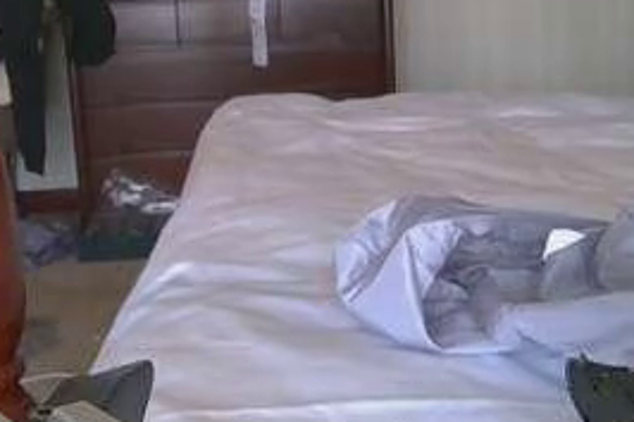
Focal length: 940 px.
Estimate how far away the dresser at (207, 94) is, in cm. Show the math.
Real size ≈ 116.6 cm
Edges: (72, 102), (395, 83)
Size in pixels = sqrt((395 - 72)^2 + (102 - 83)^2) = 324 px
Distance = focal length * real size / size in pixels = 940 * 116.6 / 324 = 338.3 cm
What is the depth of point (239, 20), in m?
3.328
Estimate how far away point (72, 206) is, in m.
3.682
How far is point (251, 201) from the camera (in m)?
1.016
